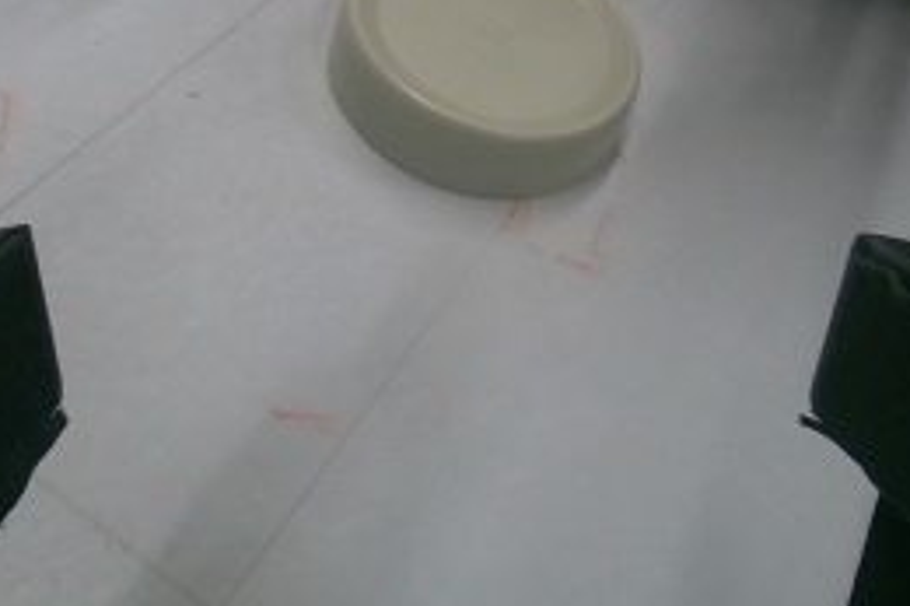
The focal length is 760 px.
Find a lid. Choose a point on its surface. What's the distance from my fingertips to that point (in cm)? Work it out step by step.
Where the fingertips would meet: at (422, 293), depth: about 10.8 cm
Lid: at (488, 54), depth: about 19.6 cm
Forward = object depth - fingertip depth = 19.6 - 10.8 = 8.8 cm
Right of the fingertips: about 2.1 cm
Down from the fingertips: about -6.5 cm
Distance = sqrt(forward^2 + right^2 + down^2) = sqrt(8.8^2 + 2.1^2 + (-6.5)^2) = 11.1 cm
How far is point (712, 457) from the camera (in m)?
0.175
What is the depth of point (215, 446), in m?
0.154
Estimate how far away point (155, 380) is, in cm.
15.8
